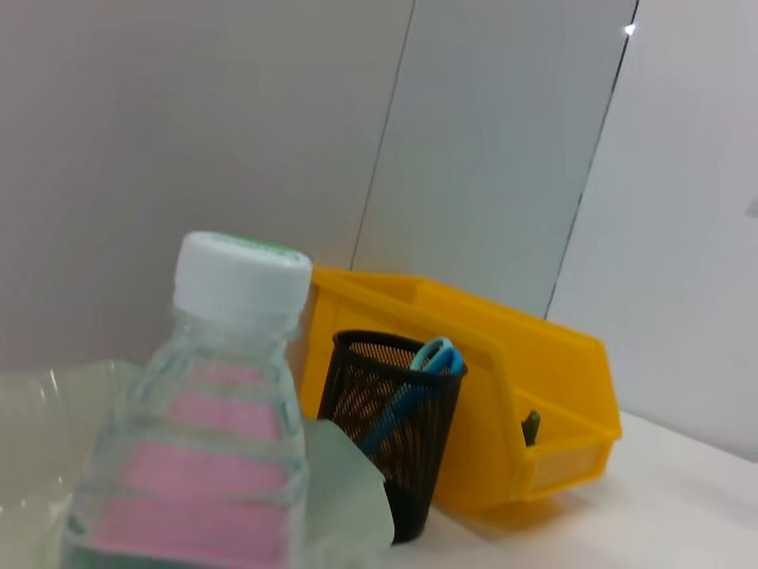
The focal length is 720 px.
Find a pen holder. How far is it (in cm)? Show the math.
Location: (393, 409)
Endpoints: (334, 422), (443, 452)
Span in the image = √((443 − 334)² + (452 − 422)²) = 113 px
True span ≈ 6.7 cm
Distance = focal length × true span / span in the image = 720 × 6.7 / 113 = 42.7 cm
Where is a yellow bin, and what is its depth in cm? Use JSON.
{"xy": [527, 362], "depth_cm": 57.9}
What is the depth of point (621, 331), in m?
0.874
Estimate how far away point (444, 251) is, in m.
0.701
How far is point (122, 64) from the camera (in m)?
0.402
